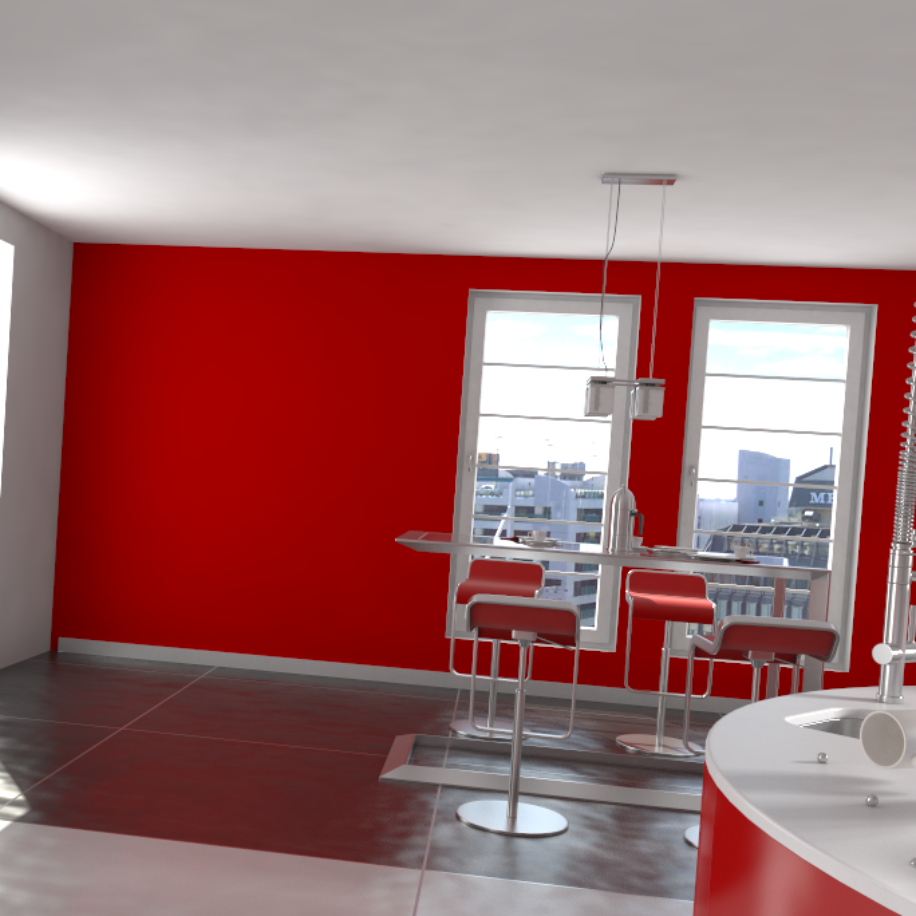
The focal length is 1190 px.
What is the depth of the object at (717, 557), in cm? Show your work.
Edges: (690, 554), (745, 559)
Actual size ≈ 22.5 cm
Size in the image = √((745 - 690)² + (559 - 554)²) = 55 px
Distance from the camera = focal length · actual size / size in the image = 1190 · 22.5 / 55 = 486.8 cm
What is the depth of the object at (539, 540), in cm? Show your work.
Edges: (518, 540), (558, 540)
Actual size ≈ 18.5 cm
Size in the image = 558 - 518 = 40 px
Distance from the camera = focal length · actual size / size in the image = 1190 · 18.5 / 40 = 550.4 cm
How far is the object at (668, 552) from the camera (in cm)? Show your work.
Edges: (645, 549), (698, 552)
Actual size ≈ 22.9 cm
Size in the image = √((698 - 645)² + (552 - 549)²) = 53 px
Distance from the camera = focal length · actual size / size in the image = 1190 · 22.9 / 53 = 514.2 cm
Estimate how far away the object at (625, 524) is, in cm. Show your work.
Edges: (625, 486), (622, 553)
Actual size ≈ 28.6 cm
Size in the image = √((625 - 622)² + (553 - 486)²) = 67 px
Distance from the camera = focal length · actual size / size in the image = 1190 · 28.6 / 67 = 508.0 cm
